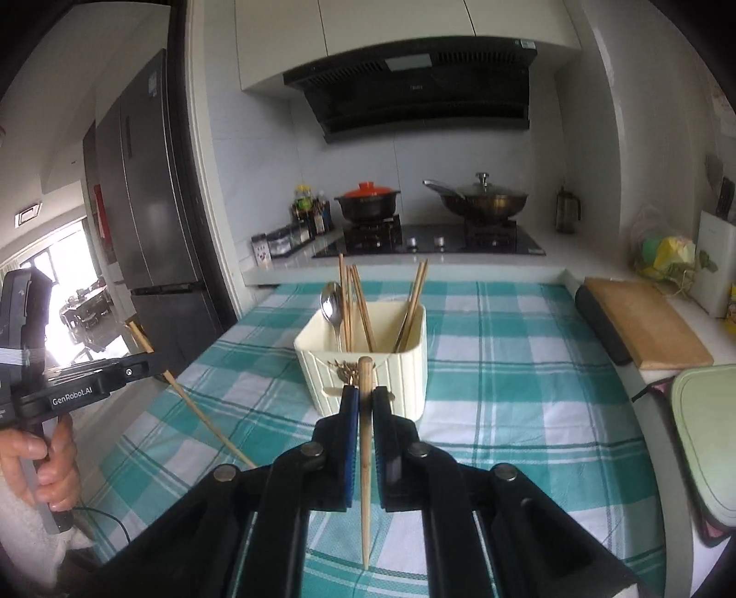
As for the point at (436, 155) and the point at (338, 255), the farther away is the point at (436, 155).
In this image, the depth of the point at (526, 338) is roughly 0.479 m.
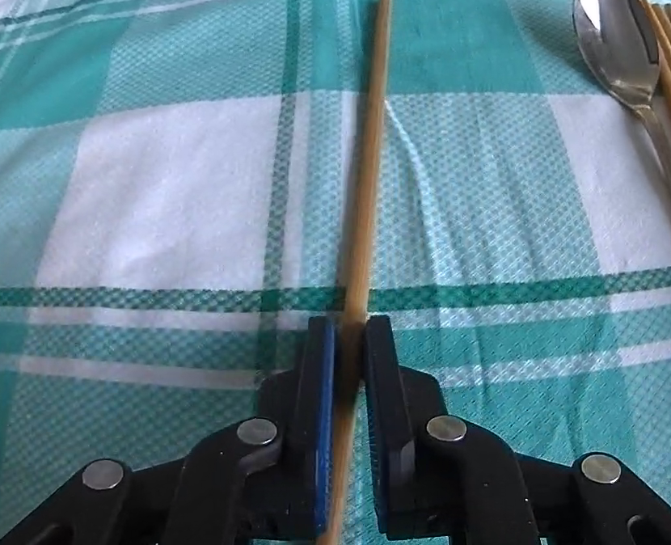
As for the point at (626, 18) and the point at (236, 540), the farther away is the point at (626, 18).
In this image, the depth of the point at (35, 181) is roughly 0.163 m.
